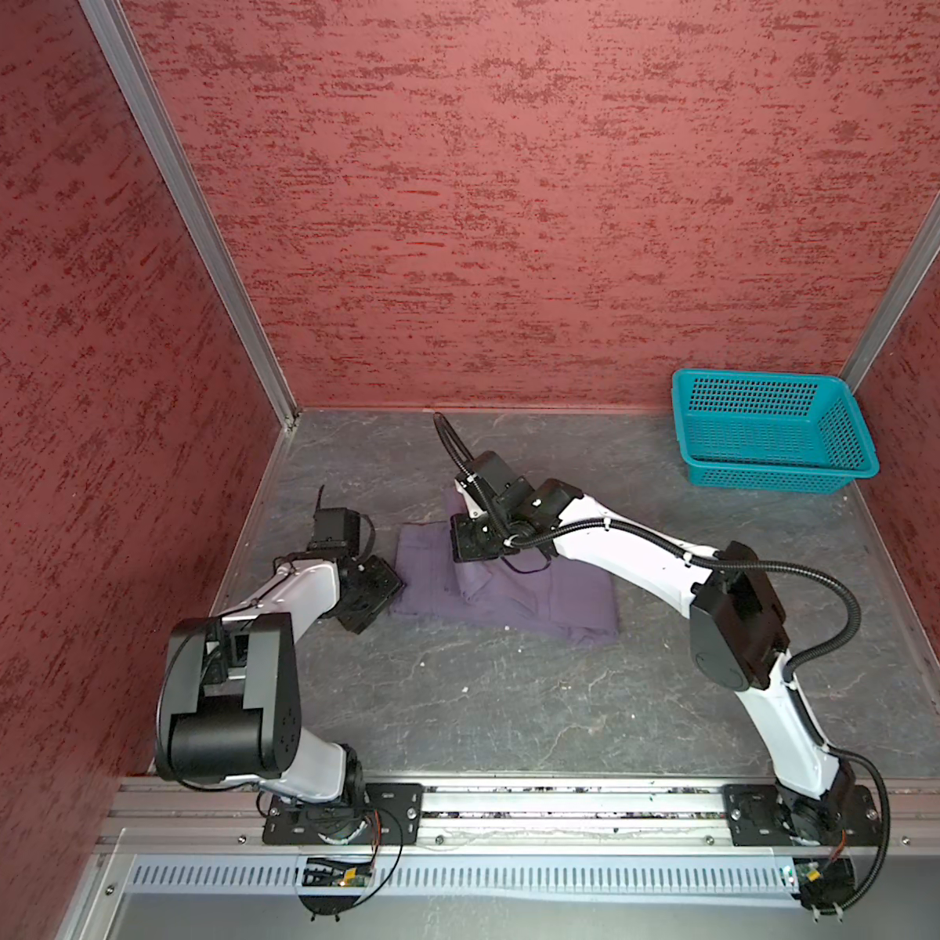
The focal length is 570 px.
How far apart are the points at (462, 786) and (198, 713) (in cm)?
45.1
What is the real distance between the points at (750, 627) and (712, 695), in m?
0.356
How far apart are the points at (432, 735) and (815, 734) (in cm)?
50.9
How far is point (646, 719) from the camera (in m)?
0.842
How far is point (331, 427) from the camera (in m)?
1.211
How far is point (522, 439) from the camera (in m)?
1.196
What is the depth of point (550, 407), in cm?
127.5
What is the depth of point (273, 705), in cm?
45.1
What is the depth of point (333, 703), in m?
0.848
